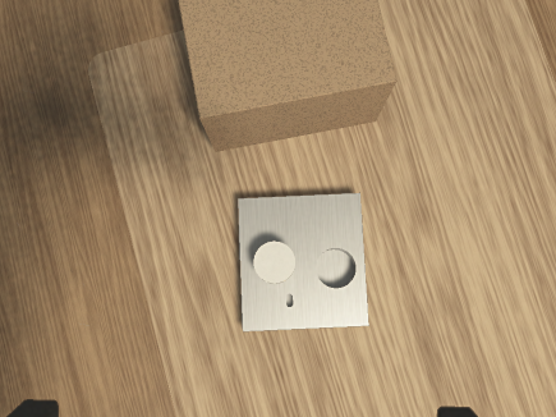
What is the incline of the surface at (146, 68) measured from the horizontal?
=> About 0°
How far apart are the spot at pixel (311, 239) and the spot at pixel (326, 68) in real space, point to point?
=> About 13.1 centimeters
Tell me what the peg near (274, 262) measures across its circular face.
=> About 3.1 centimeters
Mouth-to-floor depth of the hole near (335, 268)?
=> About 1.6 centimeters
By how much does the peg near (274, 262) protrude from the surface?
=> About 2.1 centimeters
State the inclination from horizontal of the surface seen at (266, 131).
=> About 90°
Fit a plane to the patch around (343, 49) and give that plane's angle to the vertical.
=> About 90°
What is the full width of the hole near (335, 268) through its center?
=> About 3.2 centimeters
